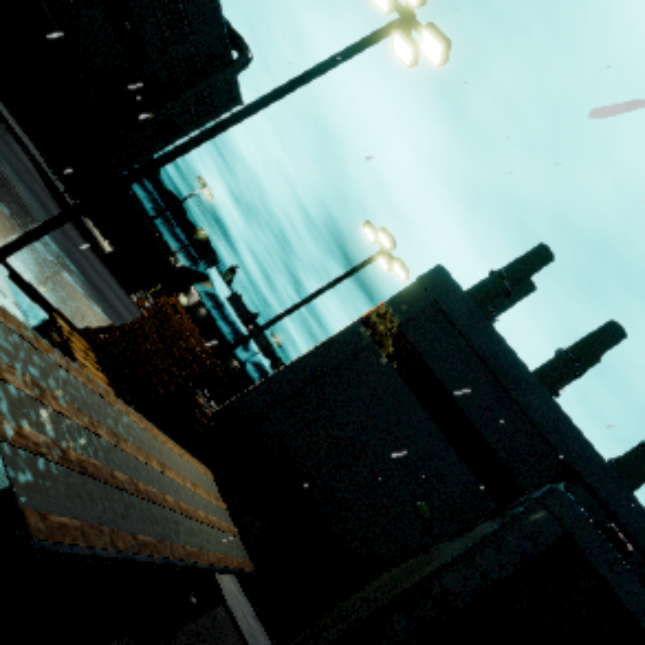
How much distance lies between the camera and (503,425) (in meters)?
22.7

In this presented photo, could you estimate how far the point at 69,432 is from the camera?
19.3 ft

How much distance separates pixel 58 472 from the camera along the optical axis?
16.8 ft

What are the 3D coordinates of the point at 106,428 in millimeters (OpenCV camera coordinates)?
(-2242, 1059, 7214)

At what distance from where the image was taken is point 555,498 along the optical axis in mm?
3301

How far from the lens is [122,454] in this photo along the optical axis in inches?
292

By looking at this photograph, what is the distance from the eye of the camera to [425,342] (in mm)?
23726

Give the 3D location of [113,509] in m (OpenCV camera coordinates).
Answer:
(-1.82, 1.58, 6.10)

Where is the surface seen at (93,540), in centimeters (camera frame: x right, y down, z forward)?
(-168, 156, 515)

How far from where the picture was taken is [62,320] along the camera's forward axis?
14190 mm

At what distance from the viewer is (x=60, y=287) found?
19.9m

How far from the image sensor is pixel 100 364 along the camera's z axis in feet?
49.6
